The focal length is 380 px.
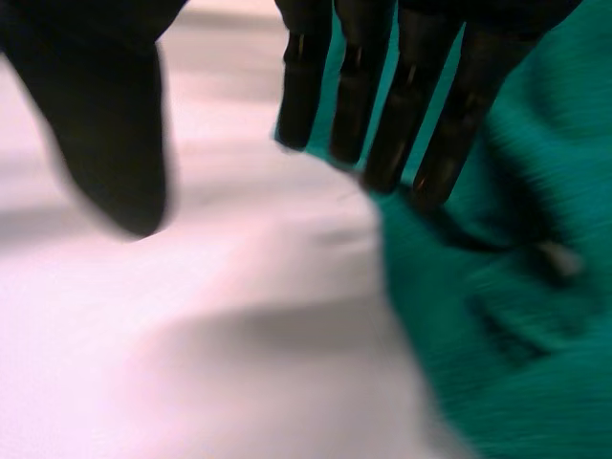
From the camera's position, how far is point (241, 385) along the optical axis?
208mm

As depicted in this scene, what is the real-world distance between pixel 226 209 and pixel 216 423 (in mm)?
143

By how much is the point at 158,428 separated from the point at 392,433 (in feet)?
0.402

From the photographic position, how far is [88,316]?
0.221 meters

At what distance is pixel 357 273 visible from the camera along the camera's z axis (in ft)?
0.838

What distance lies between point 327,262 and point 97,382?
15.2 cm

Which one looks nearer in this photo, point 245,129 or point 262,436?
point 262,436

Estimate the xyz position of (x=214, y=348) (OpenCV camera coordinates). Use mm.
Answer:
(-51, 71, 218)

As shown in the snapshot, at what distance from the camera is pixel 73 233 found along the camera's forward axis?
0.254m

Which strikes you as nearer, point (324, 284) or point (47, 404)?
point (47, 404)

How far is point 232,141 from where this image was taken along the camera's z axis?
327 millimetres

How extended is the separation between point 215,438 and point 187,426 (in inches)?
0.61

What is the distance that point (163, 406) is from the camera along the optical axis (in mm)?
197

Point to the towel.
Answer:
(516,315)

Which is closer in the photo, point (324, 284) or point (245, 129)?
point (324, 284)

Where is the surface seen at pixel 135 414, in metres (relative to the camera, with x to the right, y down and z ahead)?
(-0.087, 0.098, 0.194)

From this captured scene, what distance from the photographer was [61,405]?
7.61 inches

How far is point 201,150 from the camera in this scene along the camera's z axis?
31.8 cm
